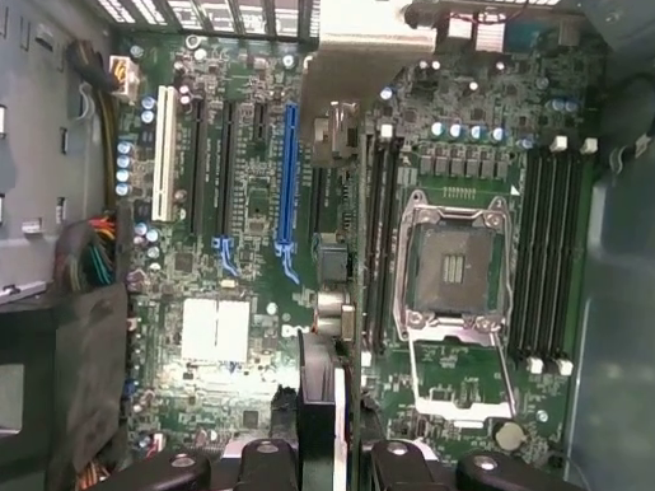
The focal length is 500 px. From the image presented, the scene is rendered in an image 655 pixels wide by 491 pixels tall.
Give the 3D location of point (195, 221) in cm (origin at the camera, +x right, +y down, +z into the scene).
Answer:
(-8.7, -1.5, 32.6)

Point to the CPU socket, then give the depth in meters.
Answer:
[452,260], 0.345 meters

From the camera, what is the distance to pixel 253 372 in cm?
34.1

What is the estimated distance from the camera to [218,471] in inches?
3.99

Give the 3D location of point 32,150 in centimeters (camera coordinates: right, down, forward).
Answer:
(-14.5, -4.7, 23.7)

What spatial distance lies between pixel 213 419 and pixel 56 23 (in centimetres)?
26.0

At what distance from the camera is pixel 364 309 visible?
13.54 inches

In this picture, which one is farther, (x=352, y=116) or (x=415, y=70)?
(x=415, y=70)

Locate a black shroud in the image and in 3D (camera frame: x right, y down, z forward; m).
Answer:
(57,374), at (-0.125, 0.060, 0.223)

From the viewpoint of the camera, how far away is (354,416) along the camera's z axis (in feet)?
0.406

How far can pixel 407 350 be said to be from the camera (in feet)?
1.135

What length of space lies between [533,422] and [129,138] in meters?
0.342

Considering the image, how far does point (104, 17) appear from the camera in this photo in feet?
0.987

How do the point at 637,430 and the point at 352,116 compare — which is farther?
the point at 637,430

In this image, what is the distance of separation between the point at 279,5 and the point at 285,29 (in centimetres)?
3.4

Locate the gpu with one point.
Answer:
(356,64)

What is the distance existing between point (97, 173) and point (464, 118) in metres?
0.245

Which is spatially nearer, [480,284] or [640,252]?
[640,252]

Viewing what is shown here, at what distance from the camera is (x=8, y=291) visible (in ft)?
0.713

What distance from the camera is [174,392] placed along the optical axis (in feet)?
1.111
